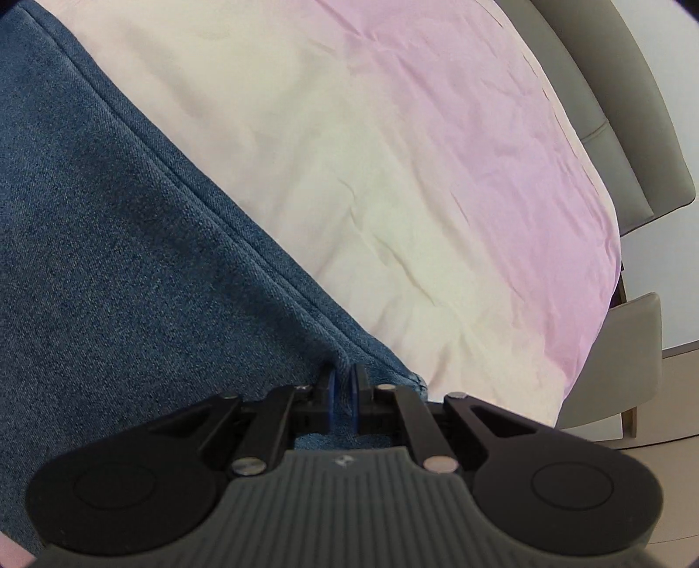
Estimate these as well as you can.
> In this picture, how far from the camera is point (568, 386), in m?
Approximately 0.416 m.
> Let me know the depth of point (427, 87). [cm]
Its depth is about 30.4 cm.
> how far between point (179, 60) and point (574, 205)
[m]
I get 0.555 m.
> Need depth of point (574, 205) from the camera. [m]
0.419 m or so.
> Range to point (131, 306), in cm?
Looks like 11.2 cm.
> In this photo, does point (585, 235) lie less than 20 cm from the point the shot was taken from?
no
